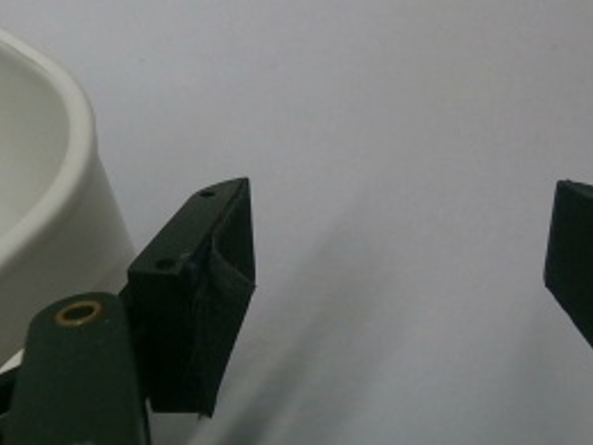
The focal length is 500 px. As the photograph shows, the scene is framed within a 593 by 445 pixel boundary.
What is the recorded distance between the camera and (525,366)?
15.3 cm

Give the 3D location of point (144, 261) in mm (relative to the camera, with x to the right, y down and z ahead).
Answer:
(-22, 6, 76)

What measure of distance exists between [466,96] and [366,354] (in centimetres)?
12.2

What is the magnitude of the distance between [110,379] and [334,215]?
0.408ft

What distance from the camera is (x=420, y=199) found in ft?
0.596

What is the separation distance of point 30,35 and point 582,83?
0.243 meters

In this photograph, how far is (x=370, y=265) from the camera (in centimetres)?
16.8

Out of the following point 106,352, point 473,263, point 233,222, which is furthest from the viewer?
point 473,263

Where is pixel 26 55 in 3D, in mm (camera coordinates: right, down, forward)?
(-42, -26, 81)

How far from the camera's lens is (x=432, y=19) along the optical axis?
0.231m

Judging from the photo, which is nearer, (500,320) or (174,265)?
(174,265)

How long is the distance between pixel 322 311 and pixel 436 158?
3.07 inches

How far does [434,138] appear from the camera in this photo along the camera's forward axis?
0.196 meters

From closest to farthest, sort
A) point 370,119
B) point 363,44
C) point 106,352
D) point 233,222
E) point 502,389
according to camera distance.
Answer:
1. point 106,352
2. point 233,222
3. point 502,389
4. point 370,119
5. point 363,44

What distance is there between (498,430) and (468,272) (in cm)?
5.1

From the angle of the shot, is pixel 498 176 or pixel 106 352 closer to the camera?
pixel 106 352

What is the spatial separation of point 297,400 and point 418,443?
1.46 inches

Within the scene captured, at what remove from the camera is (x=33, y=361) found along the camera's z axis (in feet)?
0.207

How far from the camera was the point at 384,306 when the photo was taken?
0.161m

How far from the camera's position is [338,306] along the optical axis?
161 mm

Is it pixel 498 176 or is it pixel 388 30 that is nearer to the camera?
pixel 498 176

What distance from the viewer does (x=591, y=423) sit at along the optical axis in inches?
5.73

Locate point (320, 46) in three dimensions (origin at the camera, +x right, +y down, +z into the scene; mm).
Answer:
(11, -78, 218)
